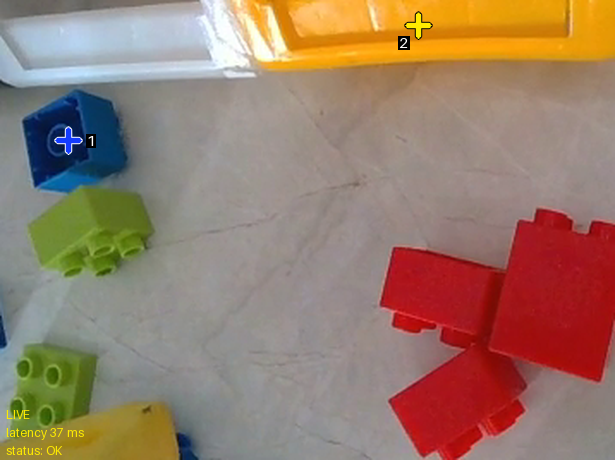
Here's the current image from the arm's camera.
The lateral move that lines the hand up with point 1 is 5.3 inches left.
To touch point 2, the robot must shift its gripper 0.2 inches right, 0.9 inches up and 5.5 inches forward.
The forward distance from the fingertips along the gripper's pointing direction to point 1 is 7.4 inches.
